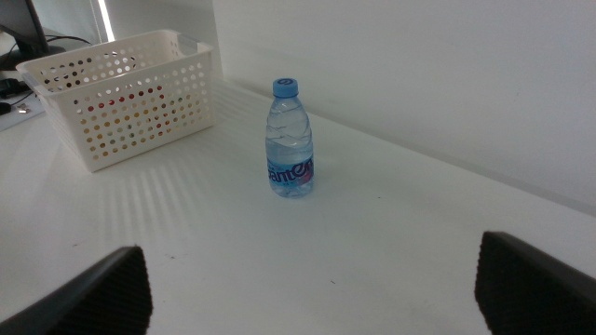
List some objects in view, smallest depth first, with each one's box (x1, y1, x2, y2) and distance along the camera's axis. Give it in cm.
- clear plastic water bottle: [265, 78, 314, 198], 54.8 cm
- white plastic basket: [17, 30, 214, 171], 64.5 cm

